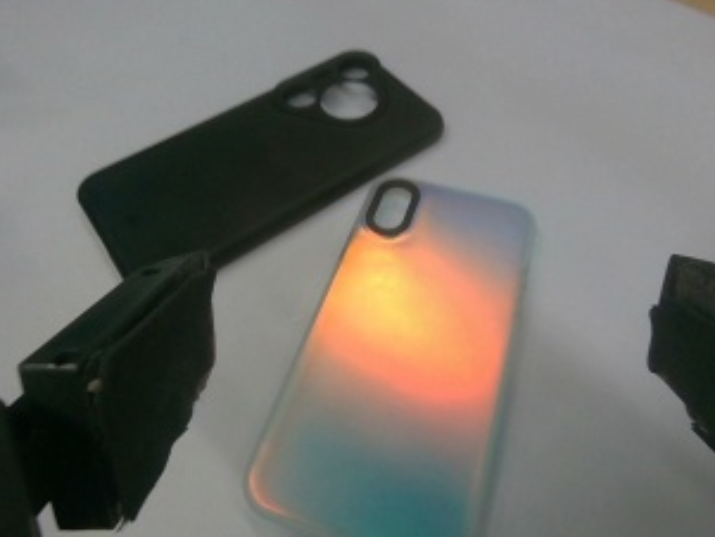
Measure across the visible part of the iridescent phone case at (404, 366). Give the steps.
Real span ~ 7.6 cm
Edges: (304, 343), (505, 390)
Span in pixels = sqrt((505 - 304)**2 + (390 - 343)**2) = 206 px
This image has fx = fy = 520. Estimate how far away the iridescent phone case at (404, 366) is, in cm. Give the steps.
Distance from the camera = focal length * real span / span in pixels = 520 * 7.6 / 206 = 19.2 cm
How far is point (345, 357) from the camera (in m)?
0.19
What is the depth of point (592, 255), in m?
0.22
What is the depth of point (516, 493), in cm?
16.7
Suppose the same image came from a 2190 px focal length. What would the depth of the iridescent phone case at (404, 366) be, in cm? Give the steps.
Distance from the camera = focal length * real span / span in pixels = 2190 * 7.6 / 206 = 80.8 cm
